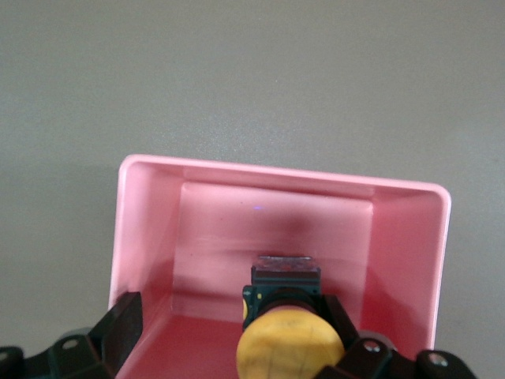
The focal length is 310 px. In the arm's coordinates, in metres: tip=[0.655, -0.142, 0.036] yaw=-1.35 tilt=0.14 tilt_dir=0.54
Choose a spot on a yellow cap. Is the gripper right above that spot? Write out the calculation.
Yellow cap: at (288, 343)
Where the gripper would land: (240, 282)
Offset right in the picture ≈ 0.025 m
Offset up in the picture ≈ 0.003 m
Picture right, in the arm's axes = (cos(yaw), sin(yaw)) = (cos(-1.35), sin(-1.35)) = (0.219, -0.976)
Picture up, in the arm's axes = (-sin(yaw), cos(yaw)) = (0.976, 0.219)
Move = offset right × picture right + offset up × picture up = 0.025 × (0.219, -0.976) + 0.003 × (0.976, 0.219) = (0.008, -0.024) m
Target = tip + move = (0.655, -0.142) + (0.008, -0.024) = (0.663, -0.166) m
Distance to move = √(0.008² + (-0.024)²) = 0.025 m
Lined up (within 0.02 m)? 0.025 ≥ 0.02, so no
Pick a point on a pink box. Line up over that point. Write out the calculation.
Pink box: at (195, 220)
Where the gripper would land: (240, 282)
Offset right in the picture ≈ -0.029 m
Offset up in the picture ≈ 0.040 m
Picture right, in the arm's axes = (cos(yaw), sin(yaw)) = (cos(-1.35), sin(-1.35)) = (0.219, -0.976)
Picture up, in the arm's axes = (-sin(yaw), cos(yaw)) = (0.976, 0.219)
Move = offset right × picture right + offset up × picture up = -0.029 × (0.219, -0.976) + 0.040 × (0.976, 0.219) = (0.033, 0.037) m
Target = tip + move = (0.655, -0.142) + (0.033, 0.037) = (0.688, -0.105) m
Distance to move = √(0.033² + 0.037²) = 0.050 m
Lined up to begin with (within 0.02 m)? 0.050 ≥ 0.02, so no
